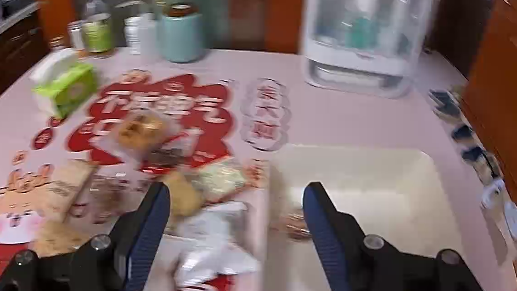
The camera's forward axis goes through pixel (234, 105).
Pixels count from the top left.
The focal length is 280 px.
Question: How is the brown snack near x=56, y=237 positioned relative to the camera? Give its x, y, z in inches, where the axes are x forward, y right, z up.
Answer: (11.4, -9.5, -6.5)

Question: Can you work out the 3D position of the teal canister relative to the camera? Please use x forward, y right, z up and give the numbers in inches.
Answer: (24.5, -5.1, 8.4)

